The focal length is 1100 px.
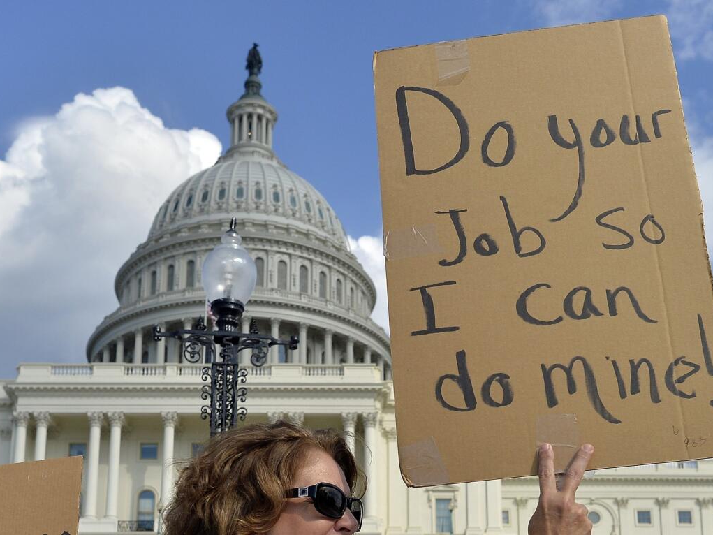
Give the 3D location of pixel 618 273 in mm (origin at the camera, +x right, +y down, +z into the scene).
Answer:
(1052, 24, 4430)

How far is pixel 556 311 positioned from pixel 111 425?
51.4m

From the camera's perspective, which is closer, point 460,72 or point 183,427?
point 460,72

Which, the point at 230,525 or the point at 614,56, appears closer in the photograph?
the point at 230,525

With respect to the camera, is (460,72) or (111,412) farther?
(111,412)

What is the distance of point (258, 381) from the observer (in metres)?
54.1

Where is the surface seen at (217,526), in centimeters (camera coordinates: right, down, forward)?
(-47, 88, 370)

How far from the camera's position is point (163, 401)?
53555mm

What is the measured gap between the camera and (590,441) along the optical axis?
4.22m

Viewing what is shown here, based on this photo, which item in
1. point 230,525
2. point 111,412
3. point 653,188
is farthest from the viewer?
point 111,412

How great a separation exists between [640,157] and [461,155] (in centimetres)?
75

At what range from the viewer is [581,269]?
449 centimetres

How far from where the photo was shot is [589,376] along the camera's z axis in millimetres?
4314

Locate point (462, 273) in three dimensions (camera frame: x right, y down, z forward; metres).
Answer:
(0.44, 0.02, 4.55)

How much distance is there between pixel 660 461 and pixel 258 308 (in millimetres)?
74236

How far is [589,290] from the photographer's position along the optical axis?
443cm

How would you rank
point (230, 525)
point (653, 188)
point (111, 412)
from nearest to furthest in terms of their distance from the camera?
point (230, 525), point (653, 188), point (111, 412)

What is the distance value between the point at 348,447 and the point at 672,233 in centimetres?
158

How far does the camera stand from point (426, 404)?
4.40 m

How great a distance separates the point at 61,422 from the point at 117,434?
3397 millimetres

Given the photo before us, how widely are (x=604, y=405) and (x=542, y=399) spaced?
234 millimetres

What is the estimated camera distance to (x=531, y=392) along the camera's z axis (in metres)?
4.33

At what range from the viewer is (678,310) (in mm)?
4334
